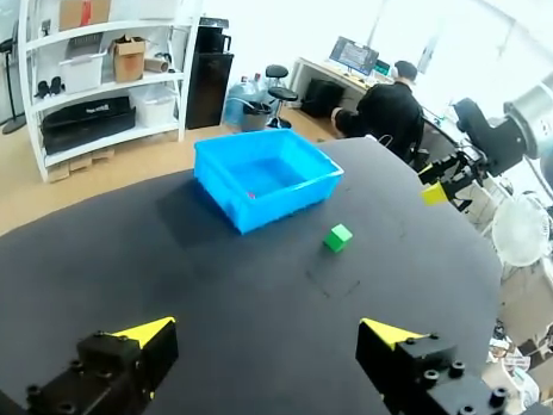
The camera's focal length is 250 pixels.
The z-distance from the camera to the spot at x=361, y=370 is 25.7 cm.
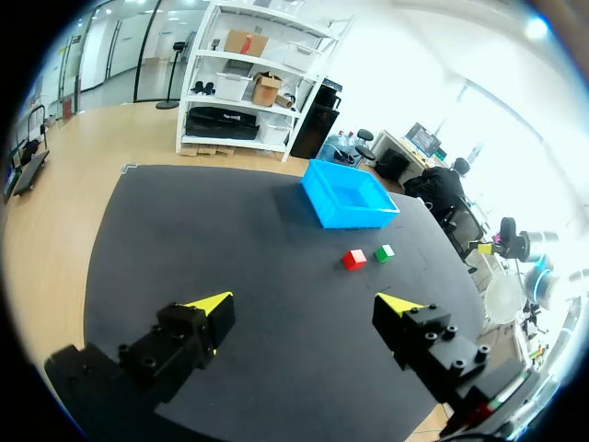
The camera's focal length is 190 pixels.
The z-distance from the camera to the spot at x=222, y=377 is 16.6 cm.
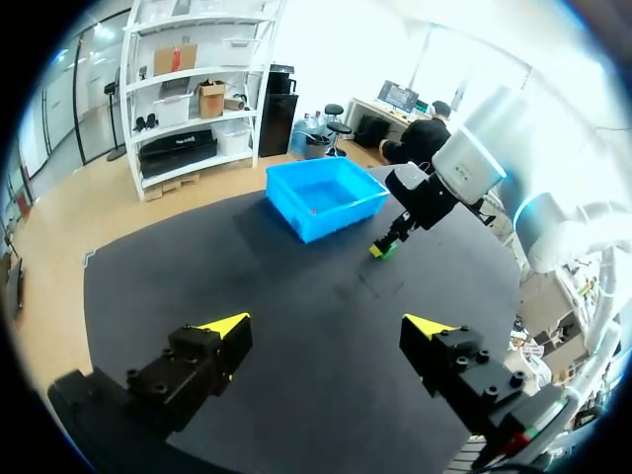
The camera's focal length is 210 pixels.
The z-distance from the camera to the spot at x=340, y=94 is 215.8 cm.
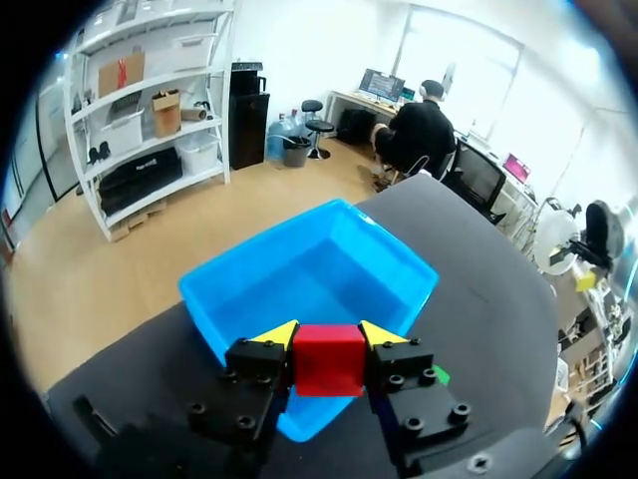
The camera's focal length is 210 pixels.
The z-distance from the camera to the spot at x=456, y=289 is 30.9 cm.
